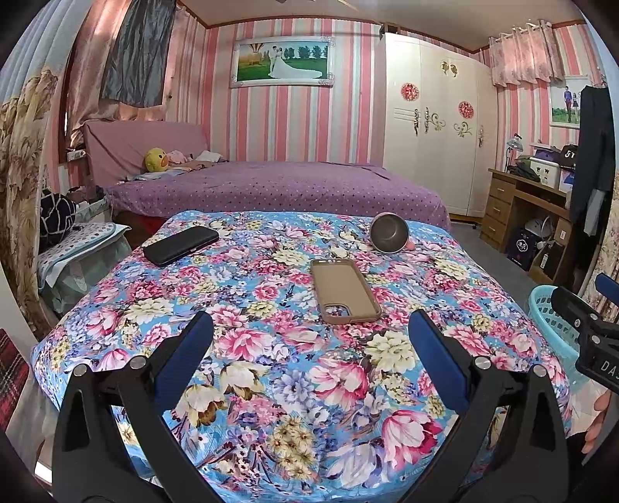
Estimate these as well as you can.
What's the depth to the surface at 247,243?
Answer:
About 46.3 centimeters
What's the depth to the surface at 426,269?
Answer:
About 39.0 centimeters
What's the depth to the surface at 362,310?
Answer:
About 29.1 centimeters
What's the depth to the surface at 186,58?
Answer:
About 194.8 centimeters
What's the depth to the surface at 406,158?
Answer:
About 229.9 centimeters
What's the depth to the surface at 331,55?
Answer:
About 233.9 centimeters
